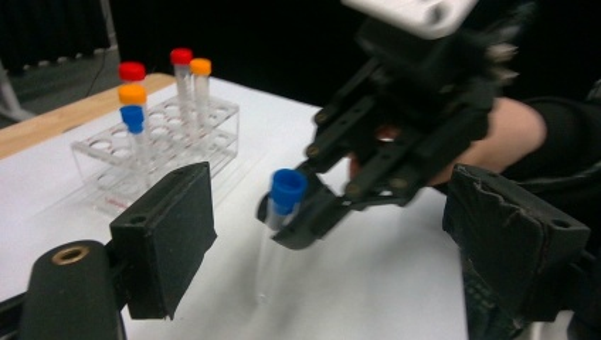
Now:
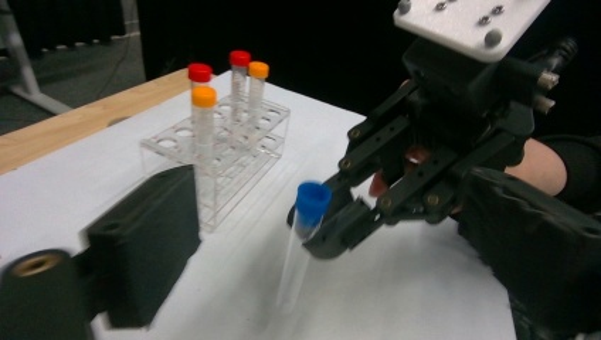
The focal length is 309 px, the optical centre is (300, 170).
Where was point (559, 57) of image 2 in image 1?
moved
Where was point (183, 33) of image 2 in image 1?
[161, 41]
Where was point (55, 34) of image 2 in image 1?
[37, 51]
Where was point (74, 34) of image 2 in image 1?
[56, 49]
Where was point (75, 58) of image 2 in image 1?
[58, 73]
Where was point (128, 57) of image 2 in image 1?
[112, 69]
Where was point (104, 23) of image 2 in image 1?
[86, 37]
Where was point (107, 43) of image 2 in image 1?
[90, 56]
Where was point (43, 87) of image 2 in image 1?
[24, 103]
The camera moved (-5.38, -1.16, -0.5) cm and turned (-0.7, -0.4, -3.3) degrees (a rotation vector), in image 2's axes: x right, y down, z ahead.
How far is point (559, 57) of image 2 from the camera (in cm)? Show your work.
Same point in image 1: it moved, so can't triangulate
Depth ≈ 14.9 cm
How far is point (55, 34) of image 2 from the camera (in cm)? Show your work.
Same point in image 1: (37, 51)
Lens distortion: small
Without the rotation = (37, 51) rotated by (0.7, 0.4, 3.3) degrees = (47, 32)
Shift in x = 47 − 55 = -8 px, too small to triangulate
Depth ≈ 190.5 cm
